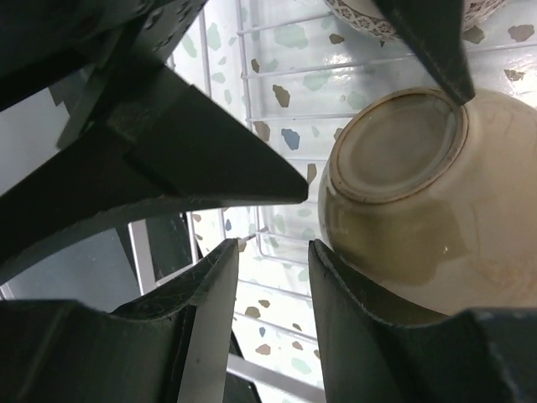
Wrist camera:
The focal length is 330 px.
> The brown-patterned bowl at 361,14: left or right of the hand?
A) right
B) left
A
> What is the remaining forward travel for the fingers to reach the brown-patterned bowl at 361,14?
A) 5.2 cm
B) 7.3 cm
B
